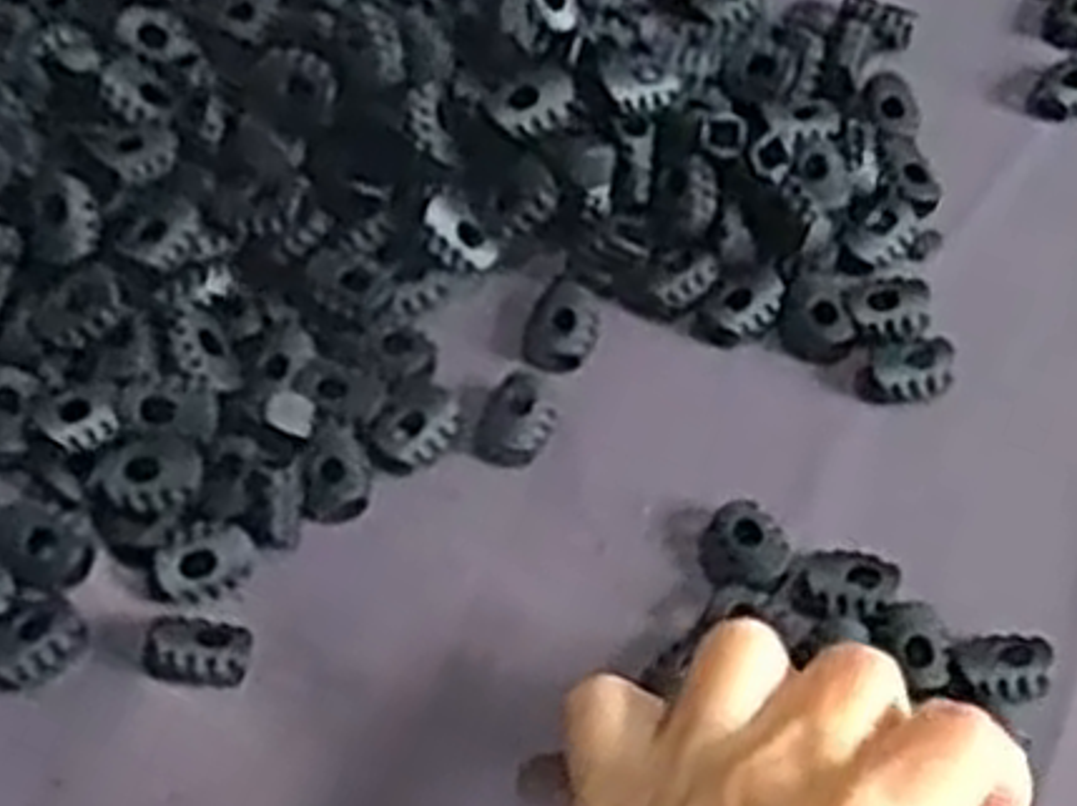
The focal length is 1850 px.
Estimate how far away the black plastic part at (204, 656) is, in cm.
39.7
